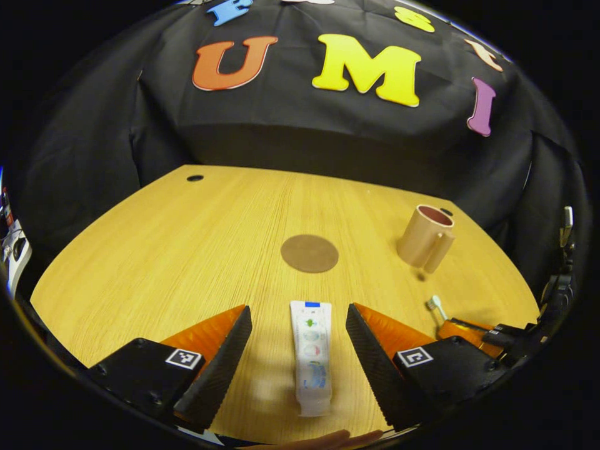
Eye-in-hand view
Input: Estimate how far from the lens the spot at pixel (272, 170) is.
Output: 62.8 cm
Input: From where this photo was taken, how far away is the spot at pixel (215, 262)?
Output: 27.1 cm
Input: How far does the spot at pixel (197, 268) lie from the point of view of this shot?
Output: 25.4 cm
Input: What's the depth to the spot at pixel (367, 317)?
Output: 12.2 cm
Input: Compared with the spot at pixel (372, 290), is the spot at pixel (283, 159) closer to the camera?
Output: No
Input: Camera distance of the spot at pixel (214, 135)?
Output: 54.2 cm
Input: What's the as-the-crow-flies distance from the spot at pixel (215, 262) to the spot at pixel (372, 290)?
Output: 23.4 cm
